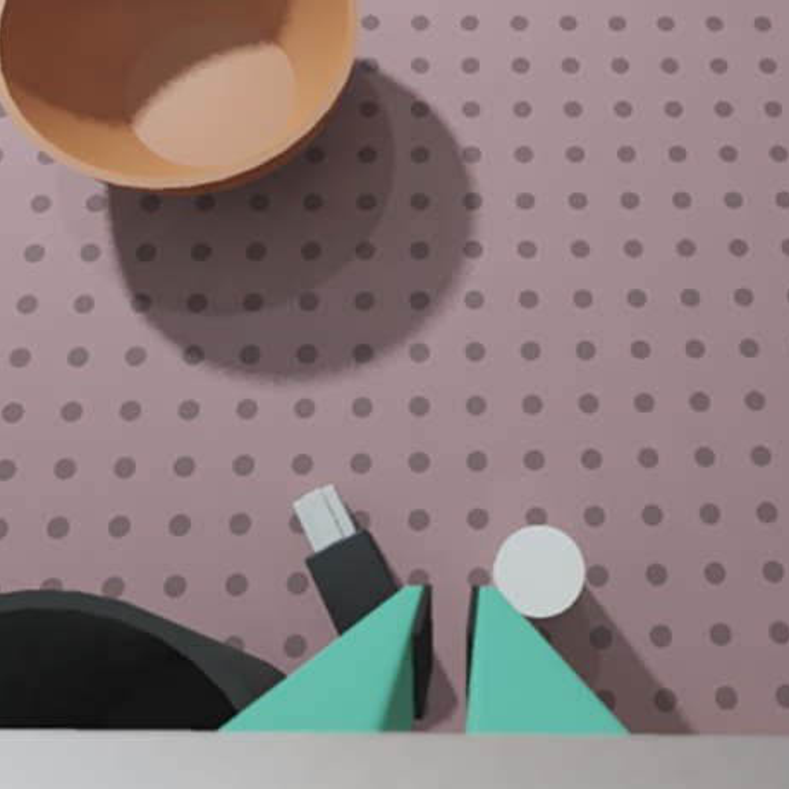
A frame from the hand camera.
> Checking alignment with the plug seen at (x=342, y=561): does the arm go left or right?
left
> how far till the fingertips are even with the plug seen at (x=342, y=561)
7.3 cm
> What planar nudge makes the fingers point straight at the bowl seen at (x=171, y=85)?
left by 9.9 cm, up by 11.3 cm
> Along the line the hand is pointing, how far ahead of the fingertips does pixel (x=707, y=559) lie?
8.8 cm
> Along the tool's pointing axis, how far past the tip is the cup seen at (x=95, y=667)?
4.0 cm
